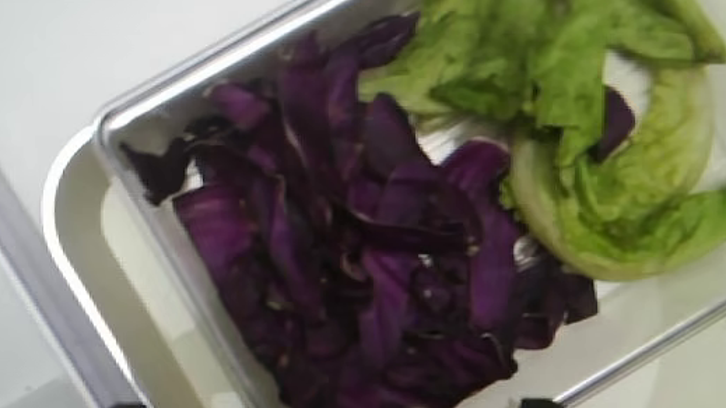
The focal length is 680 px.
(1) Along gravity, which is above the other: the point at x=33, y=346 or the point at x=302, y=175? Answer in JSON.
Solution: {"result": "point at x=302, y=175"}
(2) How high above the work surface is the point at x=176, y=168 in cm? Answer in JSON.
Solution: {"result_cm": 1.5}
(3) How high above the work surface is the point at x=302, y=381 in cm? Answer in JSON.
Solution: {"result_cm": 1.7}
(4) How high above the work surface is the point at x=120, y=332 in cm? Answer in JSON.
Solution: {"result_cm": 1.9}
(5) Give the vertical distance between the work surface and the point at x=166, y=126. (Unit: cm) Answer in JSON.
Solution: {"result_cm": 2.5}
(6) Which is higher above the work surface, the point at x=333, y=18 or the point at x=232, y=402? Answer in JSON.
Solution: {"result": "point at x=333, y=18"}
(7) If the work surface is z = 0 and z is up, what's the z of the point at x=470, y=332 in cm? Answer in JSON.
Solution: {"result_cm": 1.5}
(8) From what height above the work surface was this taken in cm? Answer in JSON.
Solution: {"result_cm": 23.3}
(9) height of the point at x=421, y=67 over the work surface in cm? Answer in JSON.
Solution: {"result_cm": 1.7}
